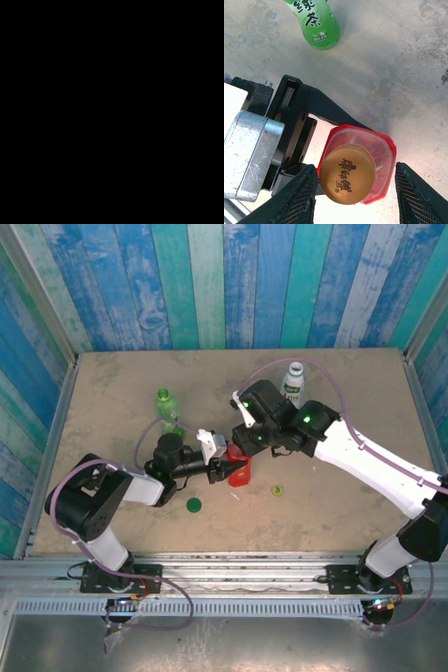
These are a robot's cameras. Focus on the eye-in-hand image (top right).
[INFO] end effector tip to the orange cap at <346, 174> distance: 6 millimetres
